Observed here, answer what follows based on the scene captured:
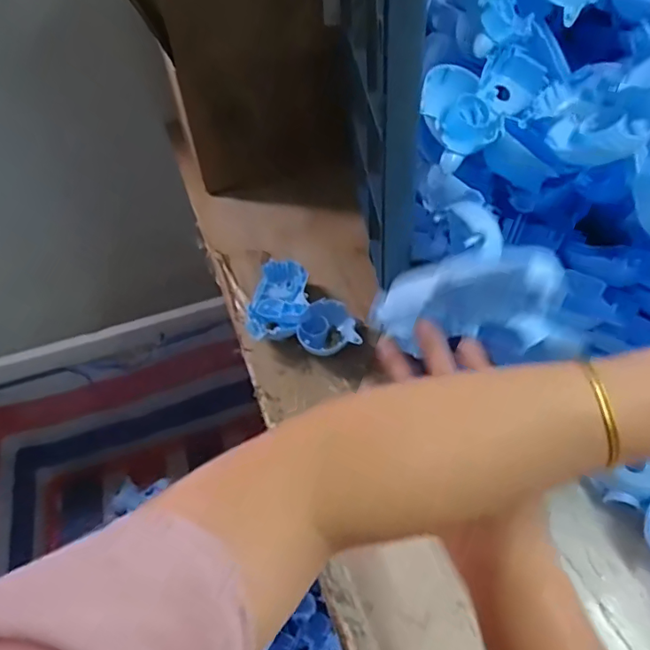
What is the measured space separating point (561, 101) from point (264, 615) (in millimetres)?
440

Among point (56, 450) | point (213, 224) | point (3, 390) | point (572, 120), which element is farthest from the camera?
point (56, 450)

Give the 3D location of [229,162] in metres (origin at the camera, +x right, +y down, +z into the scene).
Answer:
(-0.140, -0.240, 0.772)

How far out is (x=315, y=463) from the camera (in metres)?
0.229

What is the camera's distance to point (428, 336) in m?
0.346

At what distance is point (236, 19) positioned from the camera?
2.140 ft

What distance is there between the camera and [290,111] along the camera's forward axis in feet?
2.437

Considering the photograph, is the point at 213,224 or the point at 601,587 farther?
the point at 213,224

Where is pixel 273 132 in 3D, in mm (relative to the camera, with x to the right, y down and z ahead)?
(-75, -279, 757)

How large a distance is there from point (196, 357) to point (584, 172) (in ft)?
3.421

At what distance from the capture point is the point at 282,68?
705 mm

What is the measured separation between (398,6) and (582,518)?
41.1 centimetres

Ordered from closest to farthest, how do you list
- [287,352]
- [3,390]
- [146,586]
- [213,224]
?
[146,586]
[287,352]
[213,224]
[3,390]

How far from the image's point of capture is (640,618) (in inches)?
15.42

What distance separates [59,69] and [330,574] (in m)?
1.176

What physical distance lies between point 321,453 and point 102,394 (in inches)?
44.37

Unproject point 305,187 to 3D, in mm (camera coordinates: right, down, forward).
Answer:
(-29, -212, 803)

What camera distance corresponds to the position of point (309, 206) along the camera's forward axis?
81.7 cm

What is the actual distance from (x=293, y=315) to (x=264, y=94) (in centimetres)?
34.1

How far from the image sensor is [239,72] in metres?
0.696

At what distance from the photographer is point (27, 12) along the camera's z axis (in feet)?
3.250

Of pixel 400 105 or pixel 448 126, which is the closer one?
pixel 400 105

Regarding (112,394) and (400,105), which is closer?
(400,105)
